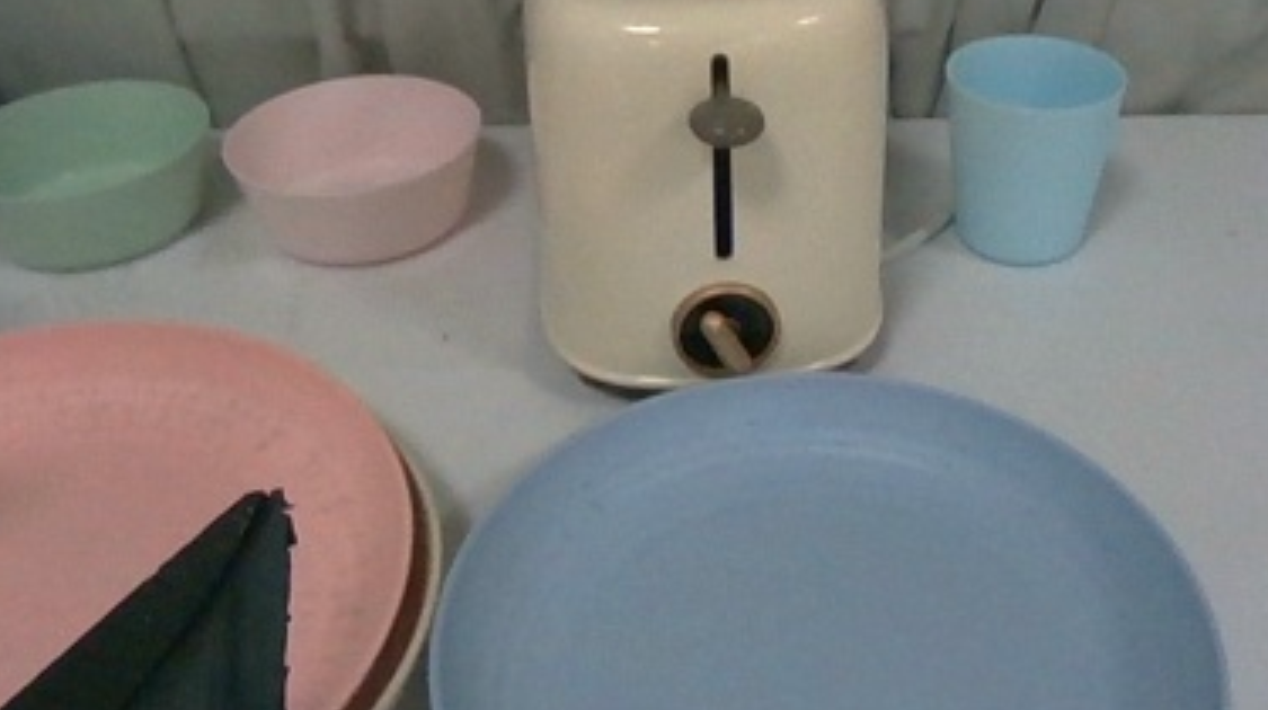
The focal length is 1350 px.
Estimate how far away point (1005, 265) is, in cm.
60.2
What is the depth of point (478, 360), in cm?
55.5
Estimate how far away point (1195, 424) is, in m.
0.508
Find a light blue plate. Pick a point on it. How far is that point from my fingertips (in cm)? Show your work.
Where the fingertips would meet: at (779, 501), depth: about 10.0 cm
Light blue plate: at (826, 681), depth: about 40.0 cm
Ahead = object depth - fingertip depth = 40.0 - 10.0 = 30.0 cm
Right of the fingertips: about 3.8 cm
Down from the fingertips: about 12.1 cm
Distance = sqrt(ahead^2 + right^2 + down^2) = sqrt(30.0^2 + 3.8^2 + 12.1^2) = 32.6 cm
